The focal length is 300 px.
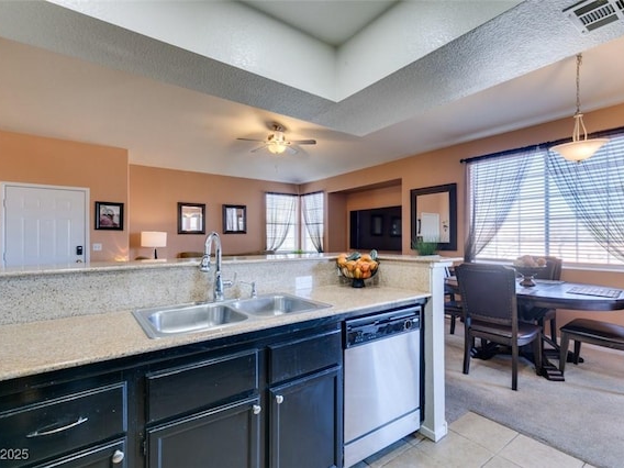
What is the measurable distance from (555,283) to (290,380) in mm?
3145

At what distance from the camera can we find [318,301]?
6.11 feet

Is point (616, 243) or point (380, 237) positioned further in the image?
point (380, 237)

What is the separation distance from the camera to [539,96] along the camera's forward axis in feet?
10.5

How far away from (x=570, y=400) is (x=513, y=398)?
43cm

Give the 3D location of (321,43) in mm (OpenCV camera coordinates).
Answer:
(72, -1373, 2194)

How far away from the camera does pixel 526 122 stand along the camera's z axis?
3844mm

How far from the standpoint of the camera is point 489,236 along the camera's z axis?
4316 mm

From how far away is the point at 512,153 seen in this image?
13.3 ft

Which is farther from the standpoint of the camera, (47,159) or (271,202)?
(271,202)

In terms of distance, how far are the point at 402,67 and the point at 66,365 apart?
83.9 inches

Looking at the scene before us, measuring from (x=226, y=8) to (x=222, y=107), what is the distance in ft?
6.72

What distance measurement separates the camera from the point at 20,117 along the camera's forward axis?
153 inches

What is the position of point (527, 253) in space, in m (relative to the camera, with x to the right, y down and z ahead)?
(2.88, 0.25, 3.98)

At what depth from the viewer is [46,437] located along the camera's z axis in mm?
993

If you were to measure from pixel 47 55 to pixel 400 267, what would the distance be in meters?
3.57

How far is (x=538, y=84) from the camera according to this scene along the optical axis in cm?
297

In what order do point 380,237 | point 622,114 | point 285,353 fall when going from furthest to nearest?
point 380,237 → point 622,114 → point 285,353

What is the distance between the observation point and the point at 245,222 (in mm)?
7202

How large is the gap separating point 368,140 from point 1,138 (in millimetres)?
5138

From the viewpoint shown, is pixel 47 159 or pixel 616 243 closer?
pixel 616 243

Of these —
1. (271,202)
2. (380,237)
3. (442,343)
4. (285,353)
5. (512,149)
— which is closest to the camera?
(285,353)

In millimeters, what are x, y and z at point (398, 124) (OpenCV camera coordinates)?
(1168, -1471, 4075)
